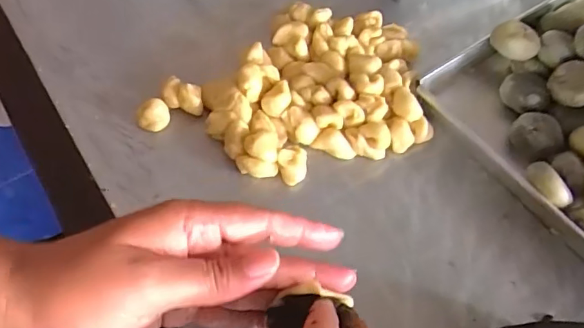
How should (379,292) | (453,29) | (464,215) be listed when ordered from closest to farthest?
(379,292) < (464,215) < (453,29)

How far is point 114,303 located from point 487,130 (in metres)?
0.343

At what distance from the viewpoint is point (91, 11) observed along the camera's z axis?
0.472m

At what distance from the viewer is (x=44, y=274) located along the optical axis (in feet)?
0.751

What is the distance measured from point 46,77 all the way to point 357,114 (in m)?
0.262

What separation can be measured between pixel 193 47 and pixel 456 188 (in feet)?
0.853

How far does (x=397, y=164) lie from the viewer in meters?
0.408

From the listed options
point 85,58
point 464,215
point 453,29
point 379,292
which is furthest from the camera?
point 453,29

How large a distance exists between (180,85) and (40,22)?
164 mm

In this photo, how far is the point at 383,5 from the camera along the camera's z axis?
20.66 inches

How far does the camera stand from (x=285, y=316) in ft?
0.908

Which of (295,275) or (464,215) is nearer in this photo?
(295,275)

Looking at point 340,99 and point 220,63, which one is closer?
point 340,99

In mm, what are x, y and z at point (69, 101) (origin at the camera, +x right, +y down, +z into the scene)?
(-181, -51, 409)

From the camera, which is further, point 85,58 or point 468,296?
point 85,58

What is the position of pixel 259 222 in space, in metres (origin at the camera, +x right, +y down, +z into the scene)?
(-0.017, 0.031, 0.264)

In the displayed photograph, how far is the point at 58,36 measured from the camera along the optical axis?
45.0 cm

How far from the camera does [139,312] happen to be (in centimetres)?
22.8

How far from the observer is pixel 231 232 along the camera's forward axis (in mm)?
259

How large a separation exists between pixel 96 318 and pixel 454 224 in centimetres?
26.6

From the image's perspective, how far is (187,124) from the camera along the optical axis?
0.413 meters

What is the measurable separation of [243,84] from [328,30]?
99 mm

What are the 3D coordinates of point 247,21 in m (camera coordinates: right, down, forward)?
(-0.042, -0.134, 0.471)
